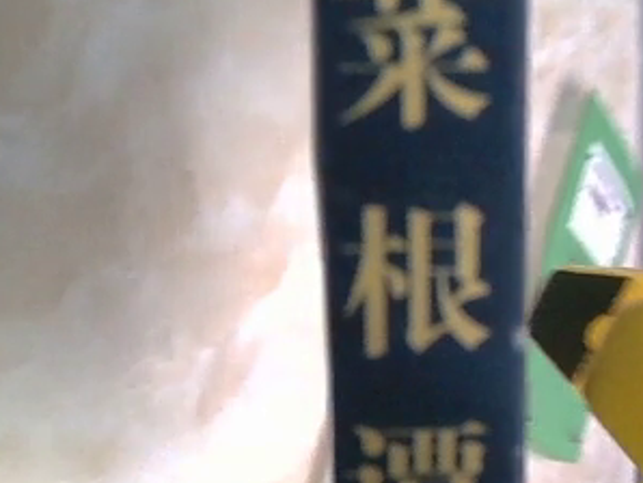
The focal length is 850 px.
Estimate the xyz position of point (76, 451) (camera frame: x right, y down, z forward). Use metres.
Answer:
(-0.053, 0.046, 0.188)

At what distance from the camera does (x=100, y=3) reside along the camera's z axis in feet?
0.601

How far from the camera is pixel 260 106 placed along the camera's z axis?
22.2cm

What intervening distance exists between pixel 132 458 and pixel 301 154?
0.297ft

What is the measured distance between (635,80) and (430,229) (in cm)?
42.6

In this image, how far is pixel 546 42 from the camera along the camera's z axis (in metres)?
0.346

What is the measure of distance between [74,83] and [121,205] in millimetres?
28

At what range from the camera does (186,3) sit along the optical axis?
0.201 metres

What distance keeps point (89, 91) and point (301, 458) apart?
0.400ft

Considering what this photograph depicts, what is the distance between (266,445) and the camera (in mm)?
237

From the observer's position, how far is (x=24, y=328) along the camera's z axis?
0.177 m

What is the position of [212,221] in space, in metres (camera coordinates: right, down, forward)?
(-0.026, -0.005, 0.213)

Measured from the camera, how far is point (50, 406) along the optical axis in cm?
18.3

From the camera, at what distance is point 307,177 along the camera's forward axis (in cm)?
23.9

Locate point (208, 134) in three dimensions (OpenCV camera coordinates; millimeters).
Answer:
(-26, -25, 210)

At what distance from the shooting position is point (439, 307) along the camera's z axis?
0.153 feet

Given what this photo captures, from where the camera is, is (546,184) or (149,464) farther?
(546,184)

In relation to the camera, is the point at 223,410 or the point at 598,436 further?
the point at 598,436

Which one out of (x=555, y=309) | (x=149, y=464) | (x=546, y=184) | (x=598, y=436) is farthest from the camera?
(x=598, y=436)

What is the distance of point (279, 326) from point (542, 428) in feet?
0.611

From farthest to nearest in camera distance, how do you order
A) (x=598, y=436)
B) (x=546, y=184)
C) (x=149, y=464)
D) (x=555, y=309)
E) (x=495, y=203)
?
(x=598, y=436)
(x=546, y=184)
(x=149, y=464)
(x=555, y=309)
(x=495, y=203)

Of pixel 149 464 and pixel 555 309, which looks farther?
pixel 149 464

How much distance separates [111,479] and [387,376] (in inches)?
6.48
